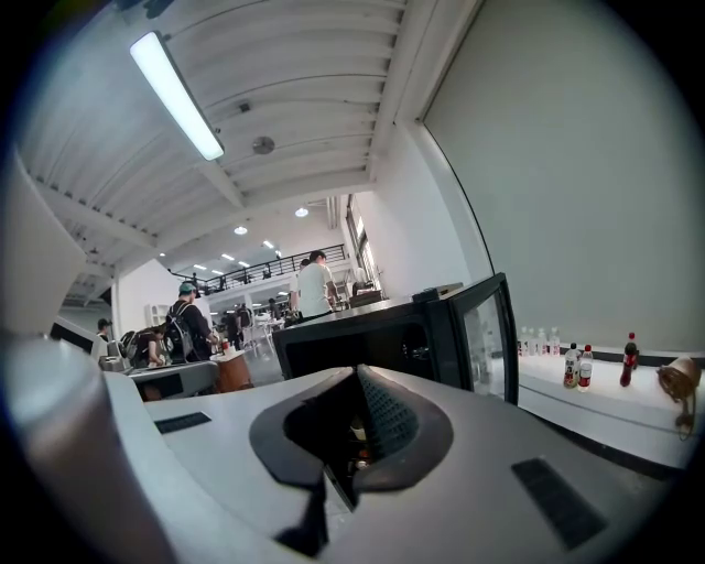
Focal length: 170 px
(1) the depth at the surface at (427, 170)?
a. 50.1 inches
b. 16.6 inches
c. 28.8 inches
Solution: a
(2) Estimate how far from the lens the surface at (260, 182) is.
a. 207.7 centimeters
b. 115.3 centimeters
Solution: a
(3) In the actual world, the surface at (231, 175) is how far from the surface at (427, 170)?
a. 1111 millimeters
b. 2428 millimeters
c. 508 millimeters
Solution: b
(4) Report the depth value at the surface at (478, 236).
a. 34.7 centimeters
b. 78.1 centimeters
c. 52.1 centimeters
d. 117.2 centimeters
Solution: d
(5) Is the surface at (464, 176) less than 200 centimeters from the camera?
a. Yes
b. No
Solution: a
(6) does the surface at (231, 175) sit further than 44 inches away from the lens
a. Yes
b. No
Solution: a
